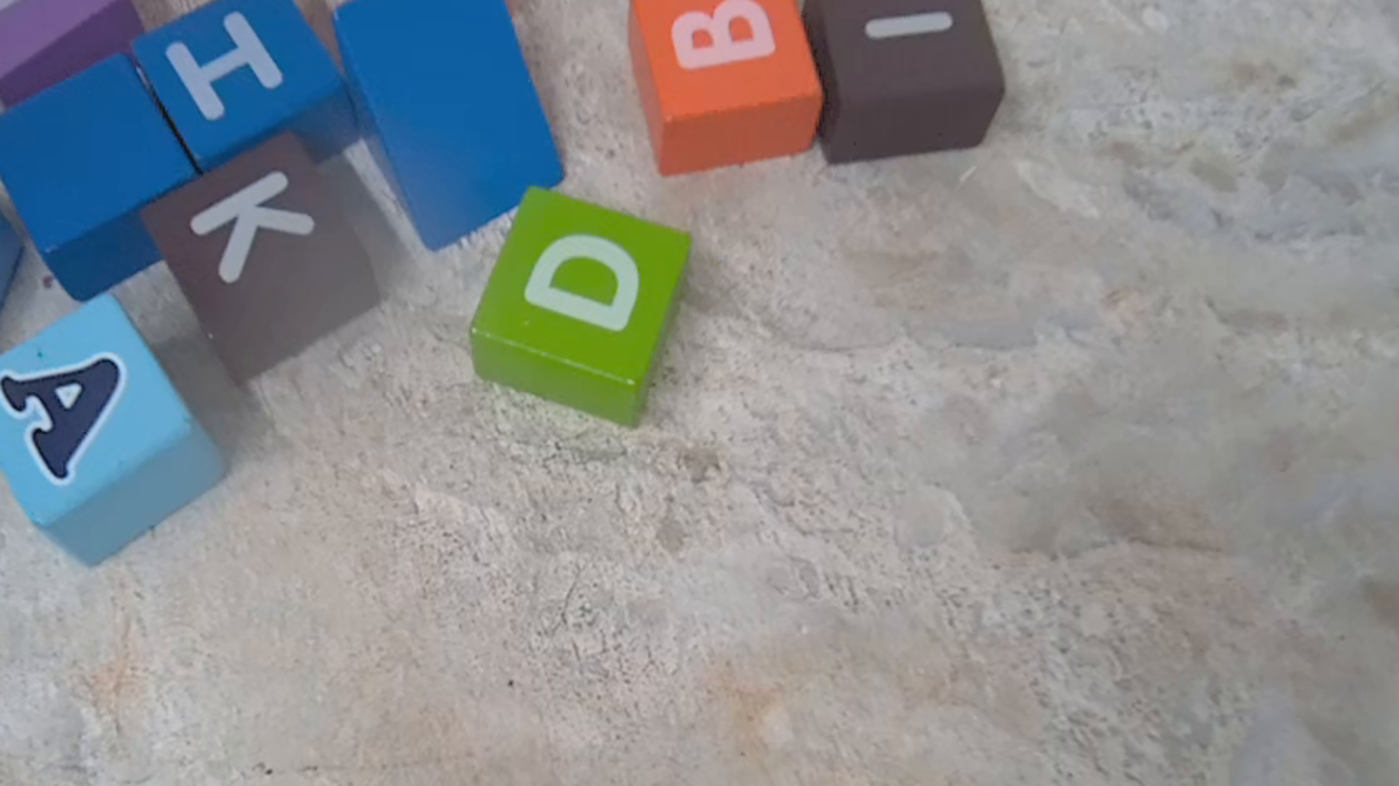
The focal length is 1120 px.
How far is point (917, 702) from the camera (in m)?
0.184
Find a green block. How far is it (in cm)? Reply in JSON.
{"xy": [585, 273], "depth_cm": 19.2}
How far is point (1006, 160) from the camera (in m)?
0.218
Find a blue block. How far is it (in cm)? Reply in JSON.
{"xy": [452, 115], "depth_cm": 20.2}
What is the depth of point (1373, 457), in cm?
19.6
